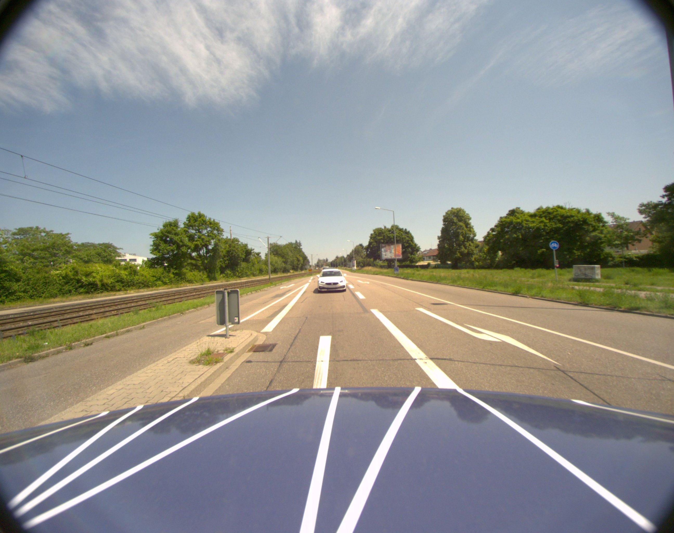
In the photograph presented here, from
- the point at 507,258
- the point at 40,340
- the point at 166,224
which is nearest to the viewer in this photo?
the point at 40,340

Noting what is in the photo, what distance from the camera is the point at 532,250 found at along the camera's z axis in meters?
36.1

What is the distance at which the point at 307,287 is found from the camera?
66.2ft

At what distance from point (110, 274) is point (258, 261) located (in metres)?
39.4

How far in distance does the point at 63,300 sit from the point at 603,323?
31087 millimetres

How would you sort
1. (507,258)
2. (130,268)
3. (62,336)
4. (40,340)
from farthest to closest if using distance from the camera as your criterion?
1. (507,258)
2. (130,268)
3. (62,336)
4. (40,340)

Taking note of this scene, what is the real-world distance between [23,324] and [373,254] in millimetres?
74339

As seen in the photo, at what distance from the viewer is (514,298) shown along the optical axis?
11.2 m

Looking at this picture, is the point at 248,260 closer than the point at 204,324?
No

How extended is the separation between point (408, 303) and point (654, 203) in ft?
122

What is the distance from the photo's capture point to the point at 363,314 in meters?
8.17

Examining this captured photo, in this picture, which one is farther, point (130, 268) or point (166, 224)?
point (166, 224)

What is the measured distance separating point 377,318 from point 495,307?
4.92 metres

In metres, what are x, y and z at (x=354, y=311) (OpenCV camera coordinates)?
(0.60, 1.56, 8.84)

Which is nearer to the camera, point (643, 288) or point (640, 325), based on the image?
point (640, 325)

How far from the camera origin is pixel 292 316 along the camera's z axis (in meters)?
8.29

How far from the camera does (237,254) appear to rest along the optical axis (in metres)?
46.9

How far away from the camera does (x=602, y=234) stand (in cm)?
3360

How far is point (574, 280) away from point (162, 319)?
2498cm

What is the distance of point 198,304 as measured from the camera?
12.0 meters

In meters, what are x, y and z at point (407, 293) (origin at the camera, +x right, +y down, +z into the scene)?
(4.10, 1.42, 14.04)

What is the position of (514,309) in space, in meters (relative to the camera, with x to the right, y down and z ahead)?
(6.25, 1.44, 8.40)

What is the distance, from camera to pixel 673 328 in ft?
18.9
